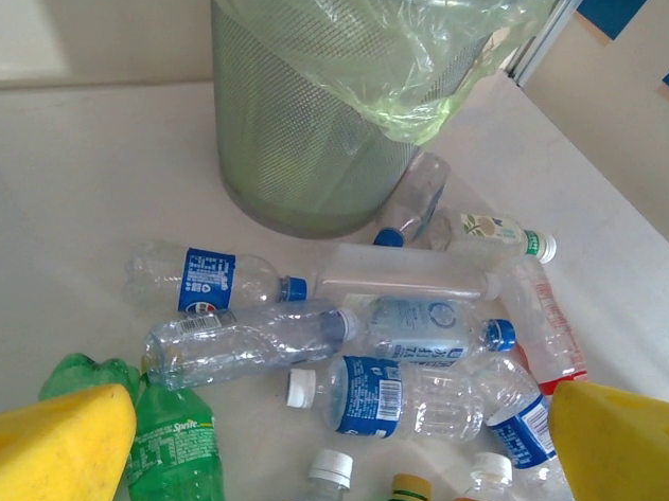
point (175, 423) z distance from camera:
28.1 cm
sensor-to-point (198, 219) distance:
45.0 cm
point (306, 45) z-depth:
26.9 cm
farther of point (35, 459) and point (403, 52):
point (403, 52)
